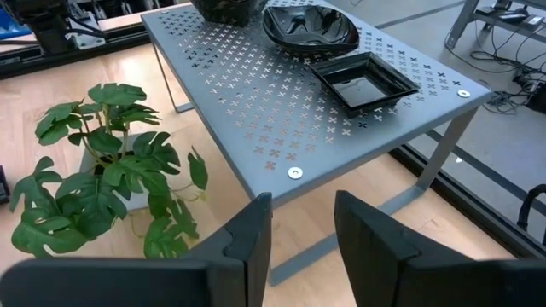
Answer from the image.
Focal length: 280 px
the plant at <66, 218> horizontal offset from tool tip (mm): left: 193
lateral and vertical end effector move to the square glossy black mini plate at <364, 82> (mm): right: 64 / up: 32
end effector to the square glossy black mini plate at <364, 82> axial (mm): 138
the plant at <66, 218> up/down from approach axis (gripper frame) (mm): down: 81
